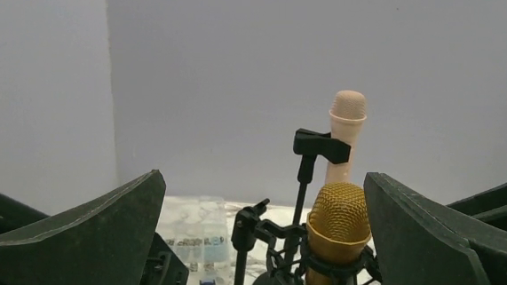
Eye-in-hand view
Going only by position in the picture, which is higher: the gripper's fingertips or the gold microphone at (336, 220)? the gripper's fingertips
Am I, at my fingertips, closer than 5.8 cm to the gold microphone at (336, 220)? no
